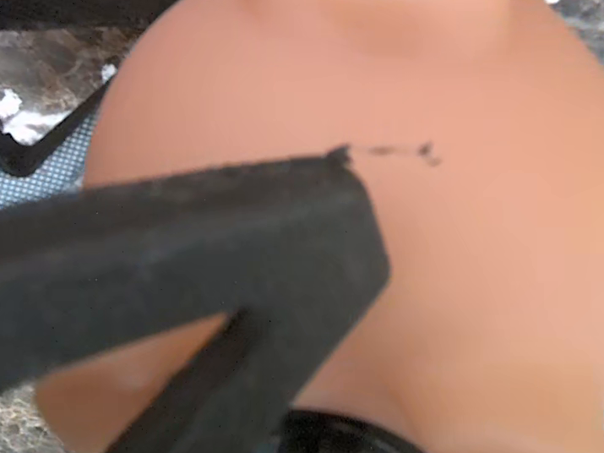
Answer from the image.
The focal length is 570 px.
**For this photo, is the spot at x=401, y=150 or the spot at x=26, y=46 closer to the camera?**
The spot at x=401, y=150.

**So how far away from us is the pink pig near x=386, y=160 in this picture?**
6.9 centimeters.

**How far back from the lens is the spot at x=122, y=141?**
8.2 centimeters.

